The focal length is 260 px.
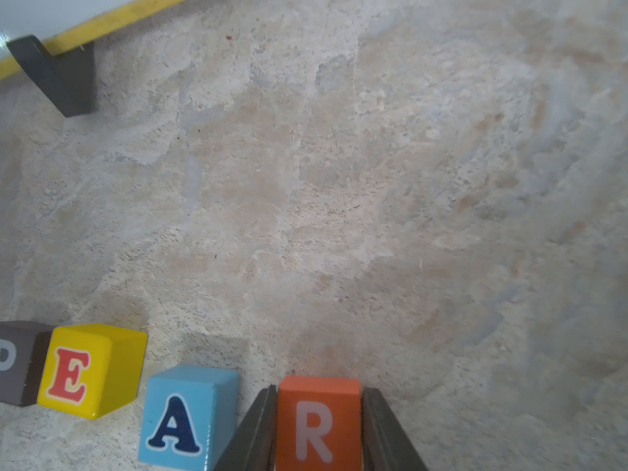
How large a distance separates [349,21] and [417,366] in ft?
0.509

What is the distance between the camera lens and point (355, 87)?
0.131 m

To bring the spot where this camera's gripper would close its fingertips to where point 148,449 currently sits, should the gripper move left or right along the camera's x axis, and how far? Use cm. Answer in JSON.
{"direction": "left", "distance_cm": 6.5}

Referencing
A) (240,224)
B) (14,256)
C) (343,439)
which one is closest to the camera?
(343,439)

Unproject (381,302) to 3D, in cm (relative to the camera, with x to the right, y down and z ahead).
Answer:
(2.9, 2.7, 11.0)

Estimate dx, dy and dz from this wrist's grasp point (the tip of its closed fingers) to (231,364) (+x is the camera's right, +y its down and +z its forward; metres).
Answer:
(-0.039, -0.001, 0.025)

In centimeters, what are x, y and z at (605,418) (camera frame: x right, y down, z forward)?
(10.4, 6.1, 8.8)

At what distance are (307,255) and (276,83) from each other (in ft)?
0.278

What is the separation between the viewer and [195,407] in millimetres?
97

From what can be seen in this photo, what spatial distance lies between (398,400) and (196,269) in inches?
4.14

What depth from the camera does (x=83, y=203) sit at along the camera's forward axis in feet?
0.484

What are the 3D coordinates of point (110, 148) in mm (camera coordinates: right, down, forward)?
(-112, -44, 151)

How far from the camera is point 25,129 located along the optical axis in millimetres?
165

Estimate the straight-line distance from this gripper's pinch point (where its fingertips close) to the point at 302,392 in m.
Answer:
0.011

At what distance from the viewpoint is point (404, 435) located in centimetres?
6.7

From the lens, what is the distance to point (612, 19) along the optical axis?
0.376 feet

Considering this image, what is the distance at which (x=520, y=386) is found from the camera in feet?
0.311

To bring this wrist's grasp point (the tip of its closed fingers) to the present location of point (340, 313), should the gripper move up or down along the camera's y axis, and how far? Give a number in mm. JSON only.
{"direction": "up", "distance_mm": 24}

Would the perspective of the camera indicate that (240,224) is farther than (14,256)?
No

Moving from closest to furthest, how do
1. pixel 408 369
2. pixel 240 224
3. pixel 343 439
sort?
pixel 343 439 → pixel 408 369 → pixel 240 224

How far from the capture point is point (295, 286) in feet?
0.387

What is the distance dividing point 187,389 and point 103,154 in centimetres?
12.9

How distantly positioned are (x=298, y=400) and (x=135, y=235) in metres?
0.113

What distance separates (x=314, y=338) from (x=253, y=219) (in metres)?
0.058

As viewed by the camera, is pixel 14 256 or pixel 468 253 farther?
pixel 14 256

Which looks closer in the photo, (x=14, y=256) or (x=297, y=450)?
(x=297, y=450)

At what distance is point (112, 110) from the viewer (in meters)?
0.156
